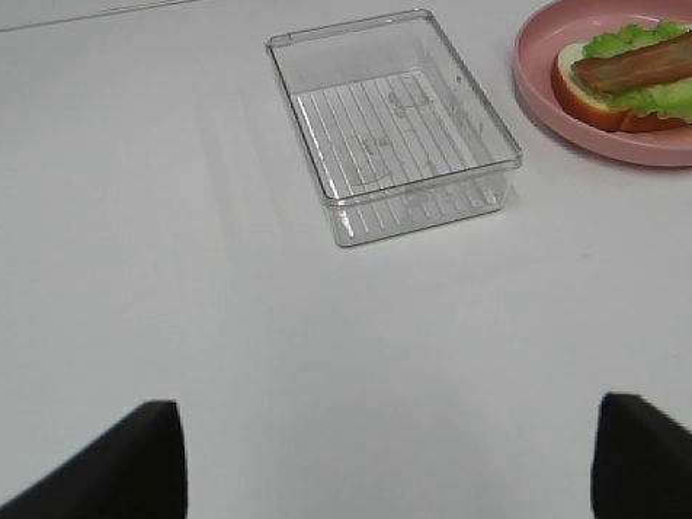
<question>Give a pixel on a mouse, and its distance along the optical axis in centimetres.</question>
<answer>I don't see a mouse.</answer>
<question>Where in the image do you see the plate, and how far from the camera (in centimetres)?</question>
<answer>653,149, 50 cm</answer>
